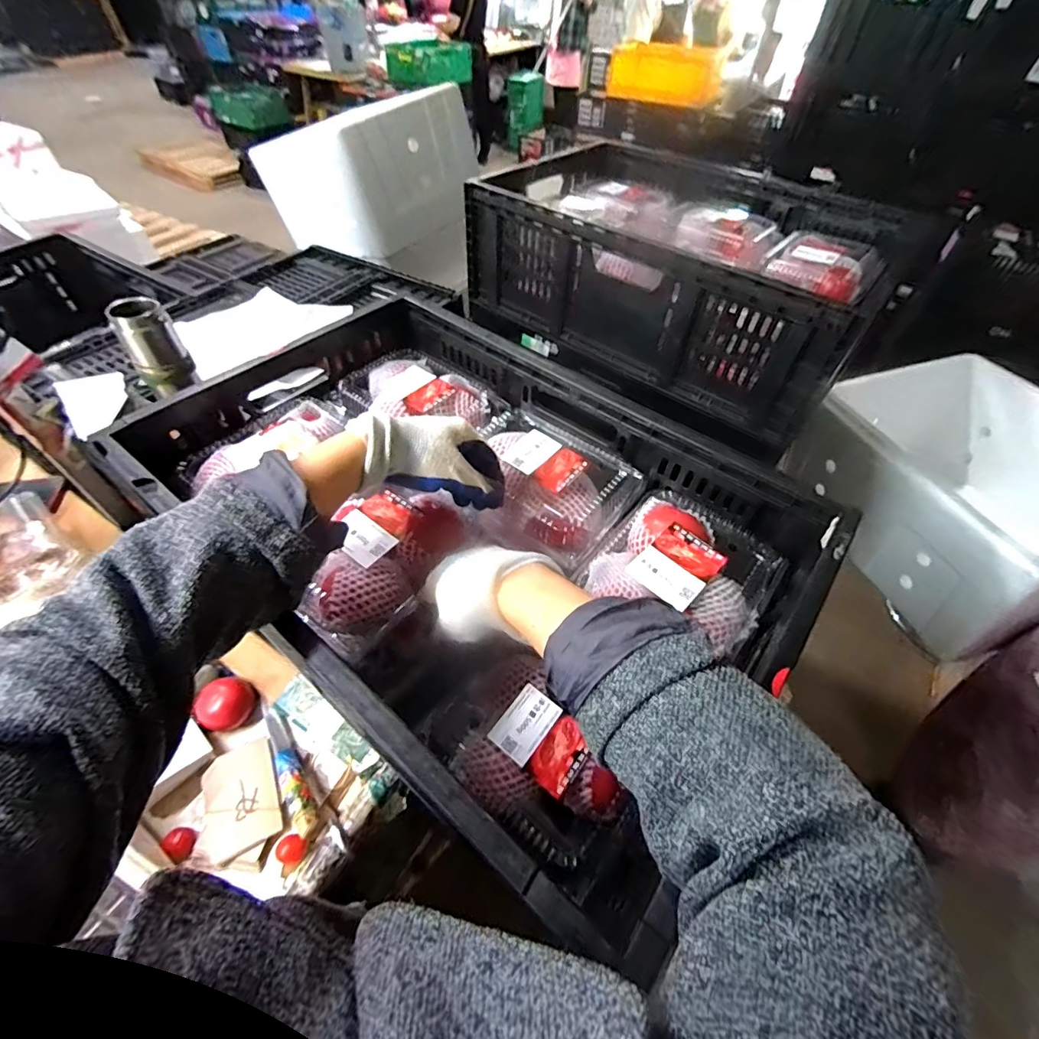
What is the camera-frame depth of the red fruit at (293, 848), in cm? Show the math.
Opposite edges: (290, 833), (290, 867)
True span across the view ≈ 3.6 cm
Apparent span = 867 - 833 = 34 px
Focal length ≈ 470 px
Depth = focal length · true span / apparent span = 470 · 3.6 / 34 = 49.8 cm
